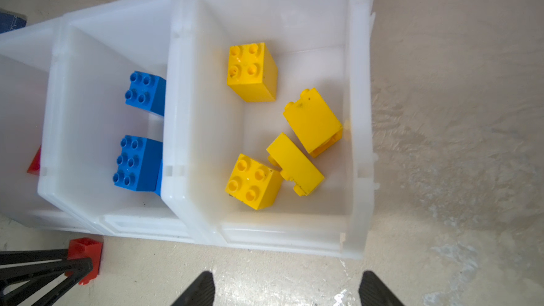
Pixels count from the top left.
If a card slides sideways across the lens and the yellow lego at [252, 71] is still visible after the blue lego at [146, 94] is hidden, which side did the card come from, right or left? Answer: left
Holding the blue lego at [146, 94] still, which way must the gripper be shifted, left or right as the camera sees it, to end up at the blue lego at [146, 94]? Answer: left
